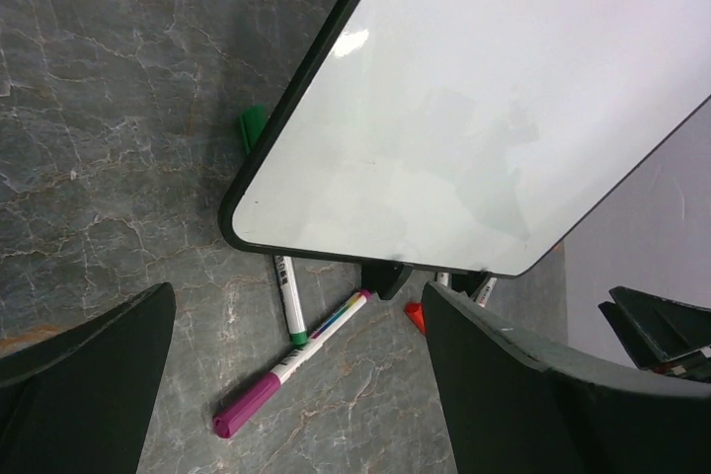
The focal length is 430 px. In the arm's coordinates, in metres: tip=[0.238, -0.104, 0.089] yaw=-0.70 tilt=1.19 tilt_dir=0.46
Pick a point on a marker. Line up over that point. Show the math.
Marker: pixel (233, 417)
Where the gripper would land: (177, 293)
Offset right in the picture ≈ 0.030 m
Offset up in the picture ≈ -0.062 m
Picture right, in the arm's axes = (cos(yaw), sin(yaw)) = (cos(-0.70), sin(-0.70)) = (0.765, -0.644)
Picture up, in the arm's axes = (-sin(yaw), cos(yaw)) = (0.644, 0.765)
Move = offset right × picture right + offset up × picture up = 0.030 × (0.765, -0.644) + (-0.062) × (0.644, 0.765) = (-0.017, -0.067) m
Goal = tip + move = (0.238, -0.104) + (-0.017, -0.067) = (0.221, -0.171) m
Length of the move = √((-0.017)² + (-0.067)²) = 0.069 m
Lined up already (within 0.02 m)? 0.069 ≥ 0.02, so no
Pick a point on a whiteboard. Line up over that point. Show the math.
Whiteboard: pixel (483, 108)
Where the gripper would land: (177, 293)
Offset right in the picture ≈ 0.121 m
Offset up in the picture ≈ 0.100 m
Picture right, in the arm's axes = (cos(yaw), sin(yaw)) = (cos(-0.70), sin(-0.70)) = (0.765, -0.644)
Picture up, in the arm's axes = (-sin(yaw), cos(yaw)) = (0.644, 0.765)
Move = offset right × picture right + offset up × picture up = 0.121 × (0.765, -0.644) + 0.100 × (0.644, 0.765) = (0.157, -0.001) m
Goal = tip + move = (0.238, -0.104) + (0.157, -0.001) = (0.395, -0.105) m
Length of the move = √(0.157² + (-0.001)²) = 0.157 m
Lined up already (within 0.02 m)? 0.157 ≥ 0.02, so no
